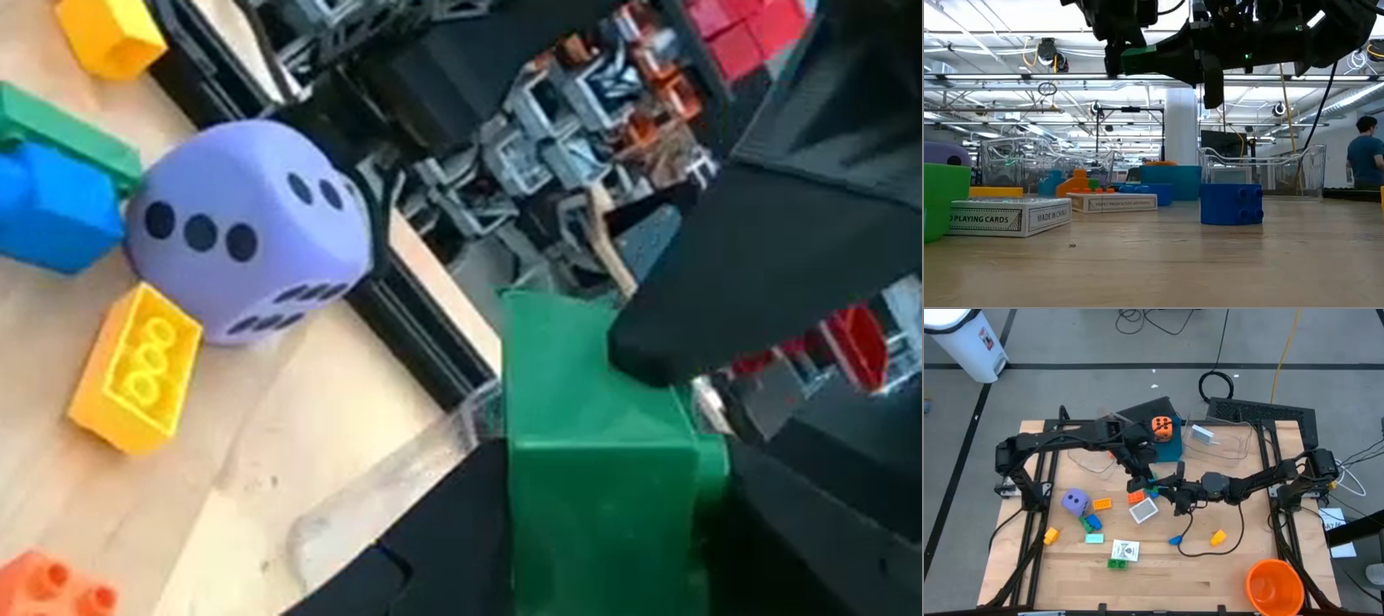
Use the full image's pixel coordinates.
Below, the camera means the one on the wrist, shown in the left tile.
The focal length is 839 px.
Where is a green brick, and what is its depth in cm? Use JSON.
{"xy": [598, 531], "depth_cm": 9.0}
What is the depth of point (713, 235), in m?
0.113
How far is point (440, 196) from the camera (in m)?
2.169
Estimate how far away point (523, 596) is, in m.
0.091
